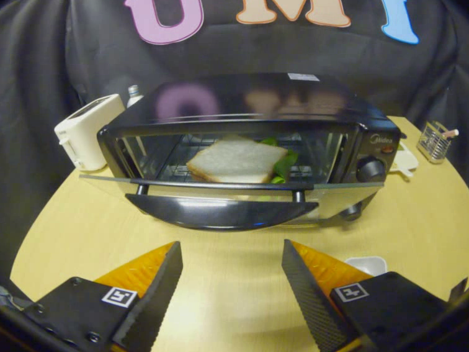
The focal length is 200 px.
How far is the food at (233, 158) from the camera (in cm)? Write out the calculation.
Physical span ≈ 11.8 cm
Edge pixels: (191, 158), (280, 160)
Span in pixels = √((280 − 191)² + (160 − 158)²) = 89 px
Depth = focal length × physical span ÷ span in pixels = 200 × 11.8 ÷ 89 = 26.5 cm
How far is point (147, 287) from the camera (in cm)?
7.7
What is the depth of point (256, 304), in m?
0.197
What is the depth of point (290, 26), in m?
0.435
